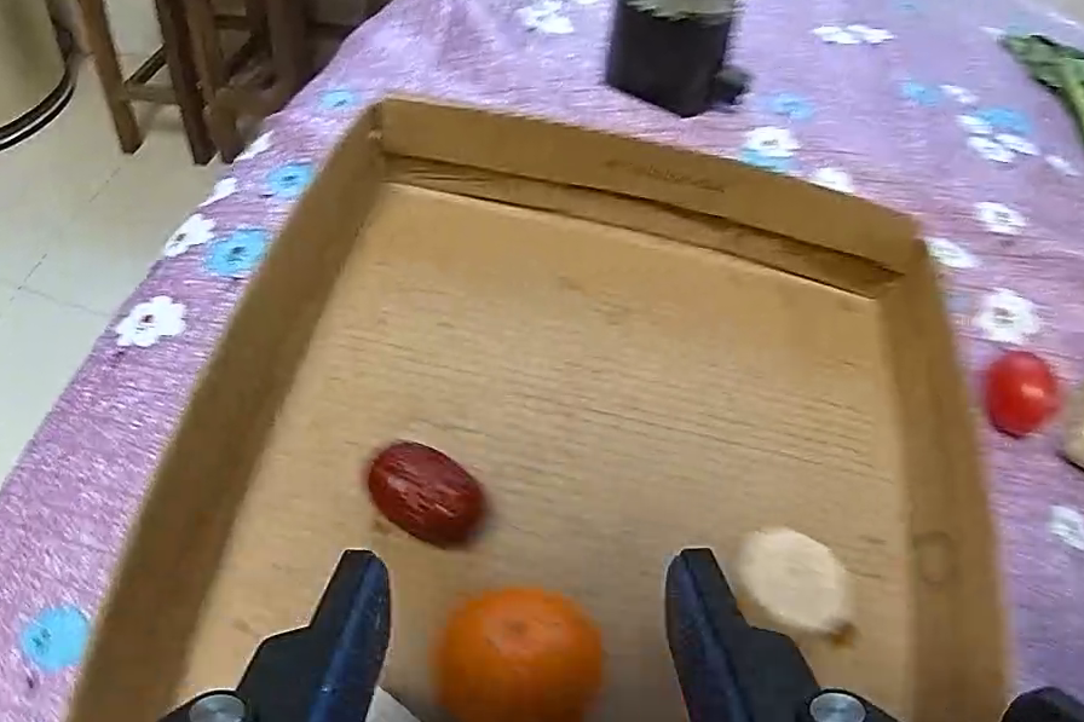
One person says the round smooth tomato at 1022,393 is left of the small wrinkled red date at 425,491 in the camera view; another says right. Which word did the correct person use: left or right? right
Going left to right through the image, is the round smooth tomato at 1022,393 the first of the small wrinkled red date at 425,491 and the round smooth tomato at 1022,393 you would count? no
